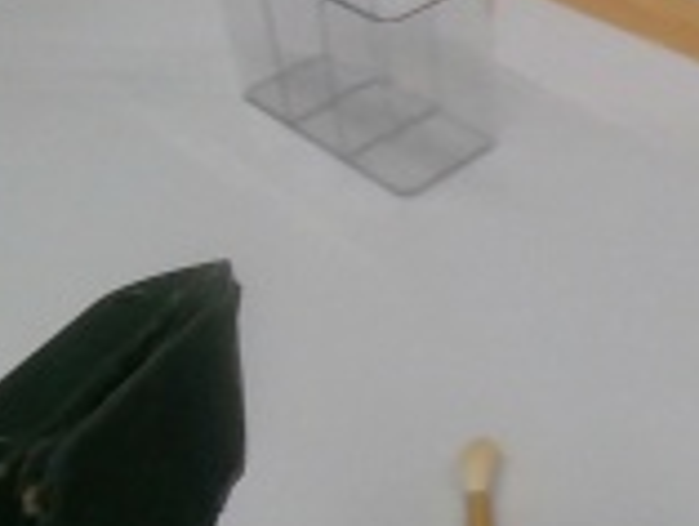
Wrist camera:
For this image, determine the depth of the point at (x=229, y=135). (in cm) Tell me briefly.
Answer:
The distance from the camera to the point at (x=229, y=135) is 47.9 cm.
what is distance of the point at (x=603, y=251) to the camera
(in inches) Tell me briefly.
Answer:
From the viewpoint of this photo, the point at (x=603, y=251) is 15.2 in away.
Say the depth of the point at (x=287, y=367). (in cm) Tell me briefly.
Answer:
The depth of the point at (x=287, y=367) is 36.3 cm.
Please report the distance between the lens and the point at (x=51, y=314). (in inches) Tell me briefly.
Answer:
Relative to the camera, the point at (x=51, y=314) sits at a depth of 15.8 in.
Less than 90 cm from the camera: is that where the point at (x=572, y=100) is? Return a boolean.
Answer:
true
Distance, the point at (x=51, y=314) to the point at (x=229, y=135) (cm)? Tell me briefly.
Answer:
The point at (x=229, y=135) lies at a distance from the point at (x=51, y=314) of about 12.5 cm.
